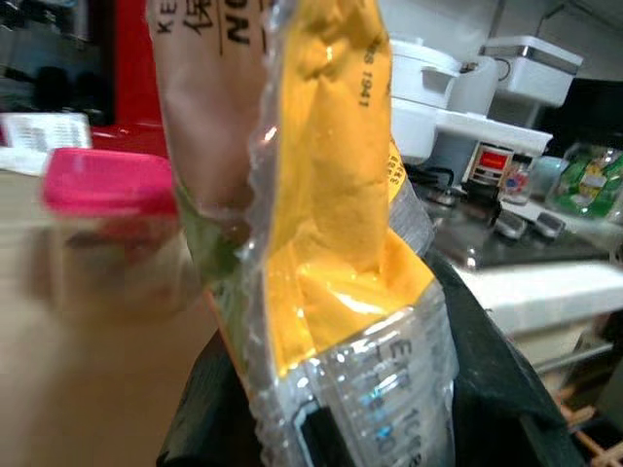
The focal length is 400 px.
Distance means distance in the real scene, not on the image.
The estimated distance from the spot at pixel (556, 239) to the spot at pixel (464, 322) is 55 cm.
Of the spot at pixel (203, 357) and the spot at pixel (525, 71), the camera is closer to the spot at pixel (203, 357).
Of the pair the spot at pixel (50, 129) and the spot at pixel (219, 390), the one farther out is the spot at pixel (50, 129).
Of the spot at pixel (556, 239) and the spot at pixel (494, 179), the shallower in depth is the spot at pixel (556, 239).
